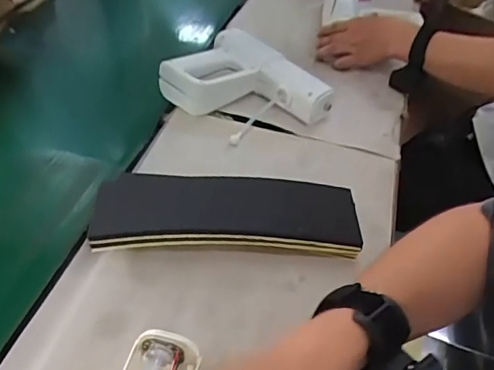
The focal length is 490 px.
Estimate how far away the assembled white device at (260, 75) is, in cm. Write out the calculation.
Opposite edges: (158, 75), (333, 90)
Physical size ≈ 26.1 cm
Size in pixels = sqrt((333 - 158)^2 + (90 - 75)^2) = 176 px
Depth = focal length * physical size / size in pixels = 490 * 26.1 / 176 = 72.7 cm
